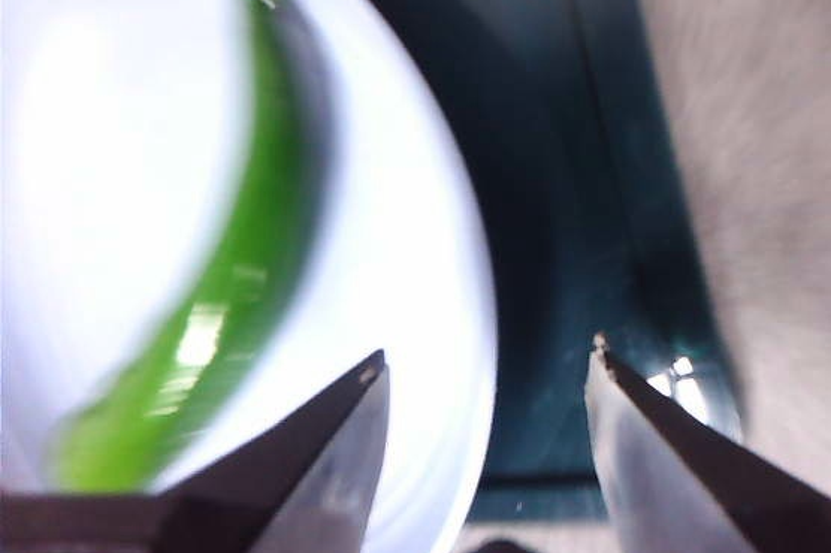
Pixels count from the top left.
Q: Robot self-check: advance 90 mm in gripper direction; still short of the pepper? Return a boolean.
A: false
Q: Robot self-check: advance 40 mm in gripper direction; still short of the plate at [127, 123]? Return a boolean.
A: true
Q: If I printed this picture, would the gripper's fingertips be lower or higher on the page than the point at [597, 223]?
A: lower
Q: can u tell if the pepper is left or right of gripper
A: left
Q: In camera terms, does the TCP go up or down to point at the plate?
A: up
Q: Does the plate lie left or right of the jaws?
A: left
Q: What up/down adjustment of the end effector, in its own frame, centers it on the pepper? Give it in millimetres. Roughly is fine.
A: 51 mm down
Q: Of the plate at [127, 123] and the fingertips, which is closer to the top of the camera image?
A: the plate at [127, 123]
